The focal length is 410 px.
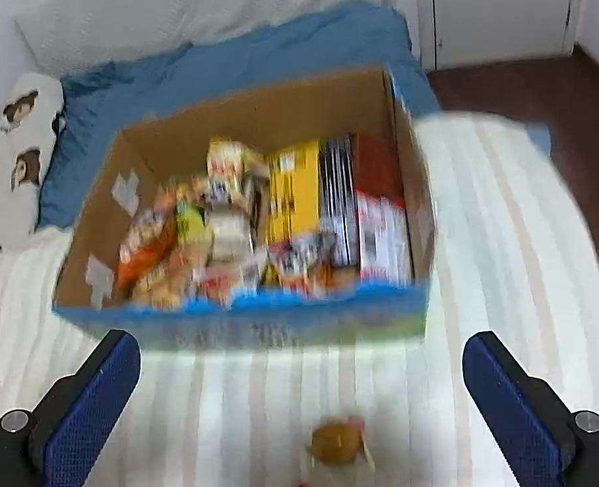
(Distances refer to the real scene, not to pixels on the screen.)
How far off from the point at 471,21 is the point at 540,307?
177.6 cm

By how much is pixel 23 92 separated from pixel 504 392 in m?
1.77

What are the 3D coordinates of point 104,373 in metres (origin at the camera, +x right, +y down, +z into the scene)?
(-0.047, 0.032, 0.088)

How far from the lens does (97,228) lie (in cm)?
42.0

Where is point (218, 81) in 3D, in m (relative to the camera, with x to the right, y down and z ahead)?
(-0.278, -0.547, 1.287)

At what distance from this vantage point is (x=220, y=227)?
435 mm

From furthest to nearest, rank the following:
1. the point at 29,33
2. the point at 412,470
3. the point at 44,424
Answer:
the point at 29,33, the point at 412,470, the point at 44,424

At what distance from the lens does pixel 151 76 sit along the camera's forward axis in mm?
1411

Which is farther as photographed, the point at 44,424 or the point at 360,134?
the point at 360,134

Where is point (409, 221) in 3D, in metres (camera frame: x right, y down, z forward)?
(0.108, -0.021, 0.390)

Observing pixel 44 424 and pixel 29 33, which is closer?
pixel 44 424

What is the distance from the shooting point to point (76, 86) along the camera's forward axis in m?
1.48

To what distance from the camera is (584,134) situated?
1389mm

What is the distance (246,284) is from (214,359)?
82 millimetres

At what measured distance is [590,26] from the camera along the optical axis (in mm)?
1457

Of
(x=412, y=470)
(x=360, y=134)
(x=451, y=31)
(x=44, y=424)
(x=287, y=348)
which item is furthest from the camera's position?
(x=451, y=31)

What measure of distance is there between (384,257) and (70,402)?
320 millimetres

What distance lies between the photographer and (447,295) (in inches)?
14.00

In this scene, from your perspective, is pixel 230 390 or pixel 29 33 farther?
pixel 29 33

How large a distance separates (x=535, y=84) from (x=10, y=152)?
2.26 m

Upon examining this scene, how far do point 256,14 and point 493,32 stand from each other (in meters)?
1.14

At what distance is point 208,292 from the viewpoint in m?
0.39

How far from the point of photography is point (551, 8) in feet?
4.86
